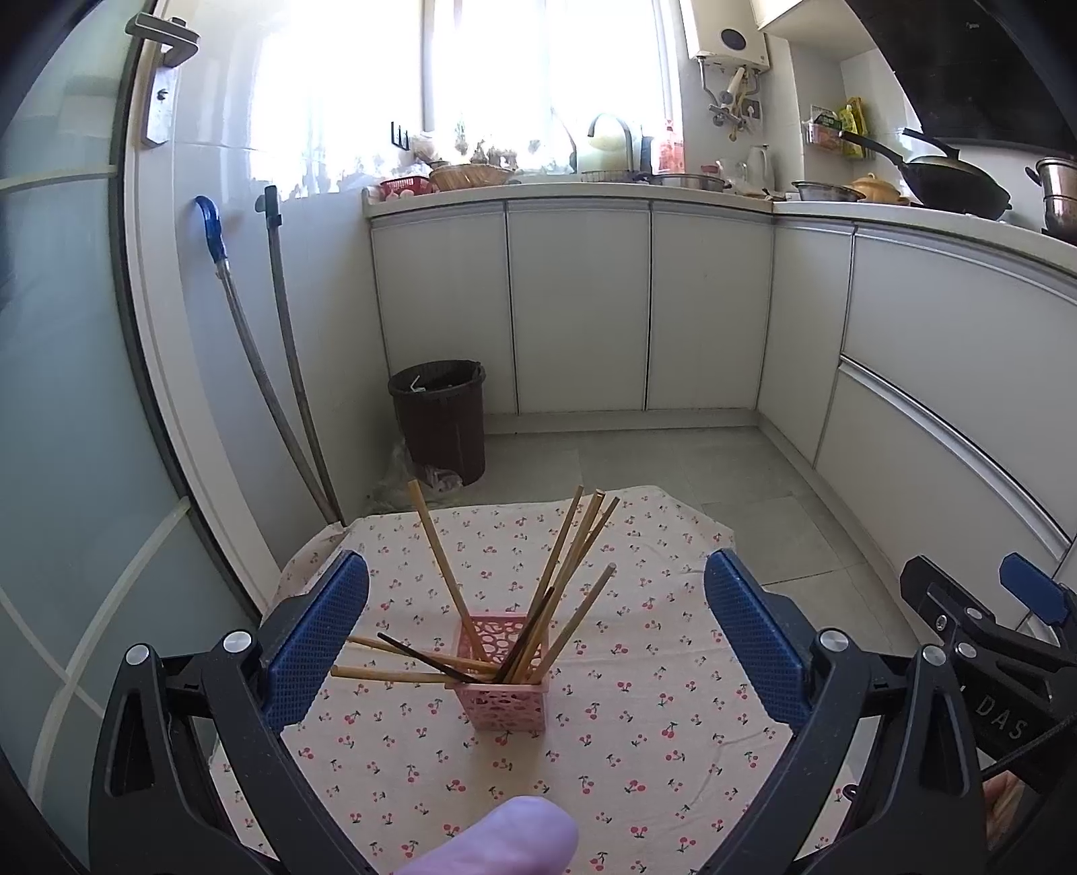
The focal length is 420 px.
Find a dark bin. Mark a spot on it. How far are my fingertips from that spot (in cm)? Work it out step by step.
Where the fingertips would meet: at (538, 547), depth ≈ 13.1 cm
Dark bin: at (441, 418), depth ≈ 101.0 cm
Forward = object depth - fingertip depth = 101.0 - 13.1 = 87.9 cm
Right of the fingertips ≈ -24.0 cm
Down from the fingertips ≈ -8.6 cm
Straight-line distance = √(forward² + right² + down²) = √(87.9² + (-24.0)² + (-8.6)²) = 91.5 cm
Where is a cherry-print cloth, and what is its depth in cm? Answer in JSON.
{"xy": [627, 734], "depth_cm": 30.3}
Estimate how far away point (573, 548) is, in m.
0.296
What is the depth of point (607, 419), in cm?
133.8
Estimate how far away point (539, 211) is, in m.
1.023
